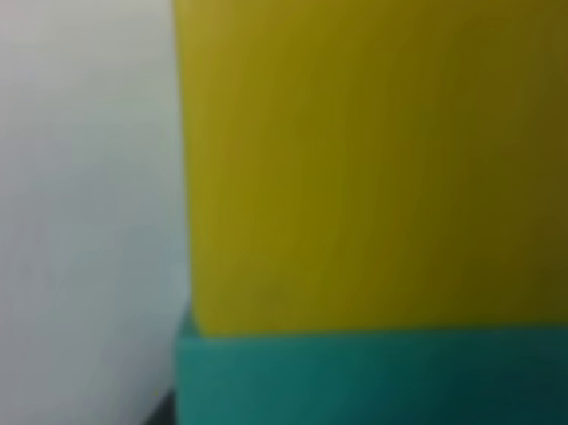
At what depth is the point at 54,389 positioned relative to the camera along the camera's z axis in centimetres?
11.6

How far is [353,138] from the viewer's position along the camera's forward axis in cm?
8.0

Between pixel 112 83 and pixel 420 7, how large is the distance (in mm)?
49

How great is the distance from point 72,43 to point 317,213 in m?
0.046

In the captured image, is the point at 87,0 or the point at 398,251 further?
the point at 87,0

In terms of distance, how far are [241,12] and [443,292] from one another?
3.5cm

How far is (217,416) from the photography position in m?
0.087

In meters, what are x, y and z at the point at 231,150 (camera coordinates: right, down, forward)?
(-0.005, -0.006, 0.080)

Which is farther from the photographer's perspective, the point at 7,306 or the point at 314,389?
the point at 7,306

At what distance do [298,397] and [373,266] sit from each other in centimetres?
1.7

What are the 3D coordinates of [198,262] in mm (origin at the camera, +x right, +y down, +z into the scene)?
(-9, 5, 83)

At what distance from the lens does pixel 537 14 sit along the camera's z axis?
0.075 m

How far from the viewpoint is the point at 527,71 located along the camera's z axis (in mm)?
77

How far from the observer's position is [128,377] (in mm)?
121

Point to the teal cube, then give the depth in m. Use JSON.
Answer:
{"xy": [382, 424], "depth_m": 0.087}

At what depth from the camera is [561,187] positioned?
0.260ft

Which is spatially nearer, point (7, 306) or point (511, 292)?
point (511, 292)

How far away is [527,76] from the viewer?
7.7 cm
